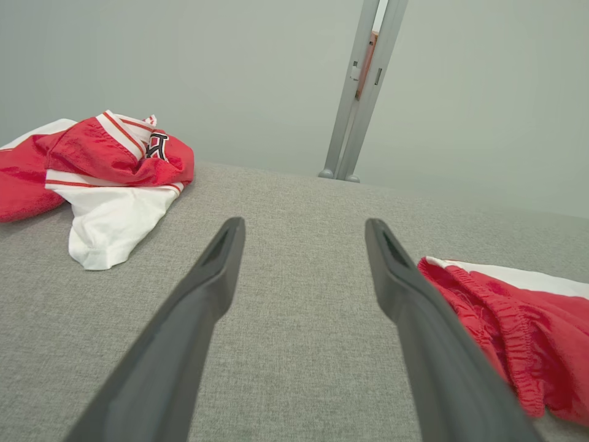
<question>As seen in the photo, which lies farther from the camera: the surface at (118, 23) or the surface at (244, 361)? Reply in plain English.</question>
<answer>The surface at (118, 23) is further.</answer>
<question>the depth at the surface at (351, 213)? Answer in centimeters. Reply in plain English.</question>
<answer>I'd say 37 centimetres.</answer>
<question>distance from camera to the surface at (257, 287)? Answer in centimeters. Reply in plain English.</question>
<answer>The camera is 25 centimetres from the surface at (257, 287).</answer>
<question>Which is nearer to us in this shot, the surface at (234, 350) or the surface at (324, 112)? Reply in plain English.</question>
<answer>I'd say the surface at (234, 350).</answer>
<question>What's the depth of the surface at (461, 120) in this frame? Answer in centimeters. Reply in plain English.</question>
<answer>It's roughly 70 centimetres from the lens.</answer>
